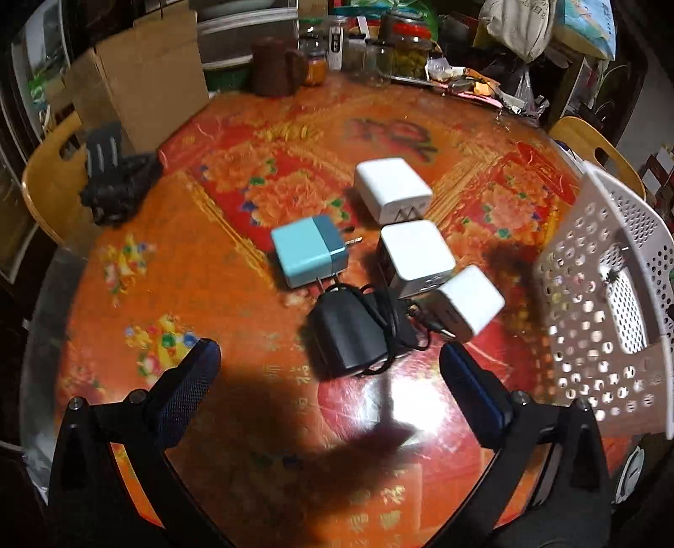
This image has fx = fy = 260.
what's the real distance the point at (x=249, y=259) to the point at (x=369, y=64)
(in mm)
469mm
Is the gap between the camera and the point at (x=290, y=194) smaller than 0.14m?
no
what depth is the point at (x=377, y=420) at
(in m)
0.146m
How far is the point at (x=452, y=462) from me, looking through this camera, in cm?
12.5cm
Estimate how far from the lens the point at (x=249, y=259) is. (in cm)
21.0cm
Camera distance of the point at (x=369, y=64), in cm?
40.4cm
